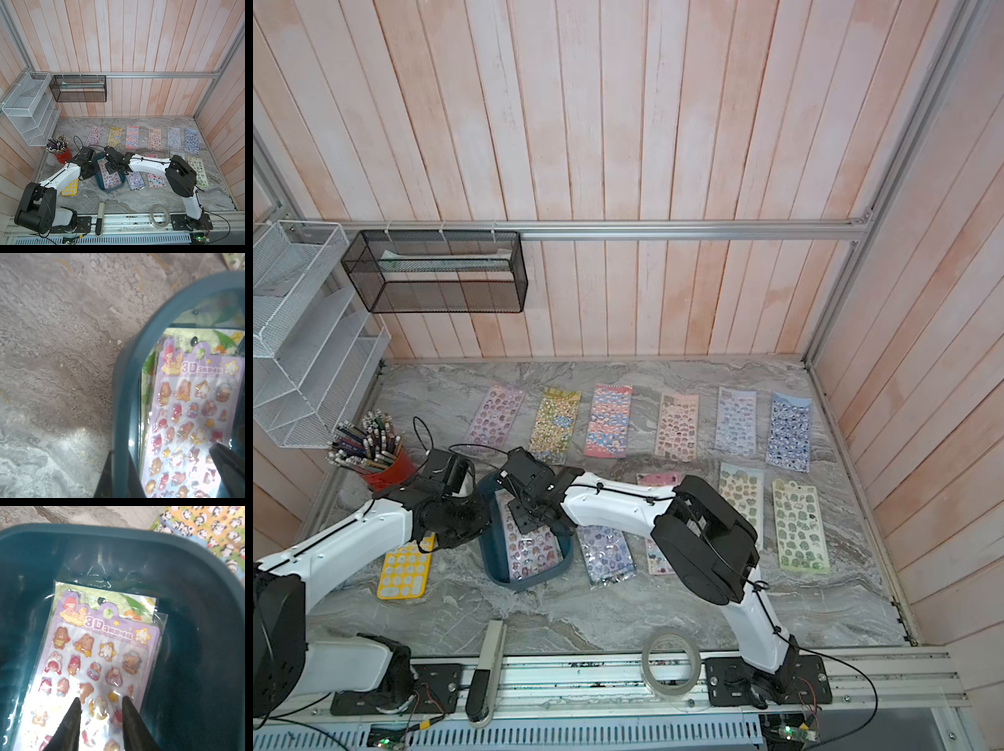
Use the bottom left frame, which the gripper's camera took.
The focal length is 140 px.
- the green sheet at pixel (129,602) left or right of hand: right
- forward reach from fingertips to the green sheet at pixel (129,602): 5.4 centimetres
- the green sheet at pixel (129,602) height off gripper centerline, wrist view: up 5.2 centimetres
